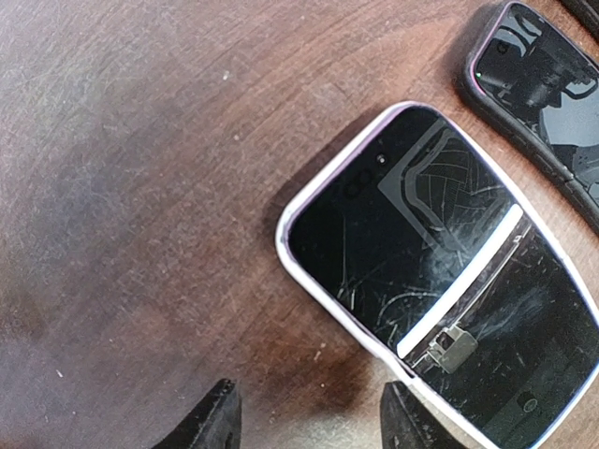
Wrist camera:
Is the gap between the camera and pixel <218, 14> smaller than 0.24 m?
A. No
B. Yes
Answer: B
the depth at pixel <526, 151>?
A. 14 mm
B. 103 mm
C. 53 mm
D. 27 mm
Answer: B
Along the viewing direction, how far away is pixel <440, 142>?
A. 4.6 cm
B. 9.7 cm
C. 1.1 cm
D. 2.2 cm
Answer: B
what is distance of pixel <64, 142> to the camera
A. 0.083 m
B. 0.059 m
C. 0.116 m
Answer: C
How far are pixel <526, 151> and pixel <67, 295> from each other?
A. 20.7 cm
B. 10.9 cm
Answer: A
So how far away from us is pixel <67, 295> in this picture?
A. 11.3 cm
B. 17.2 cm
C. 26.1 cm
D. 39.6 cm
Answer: A
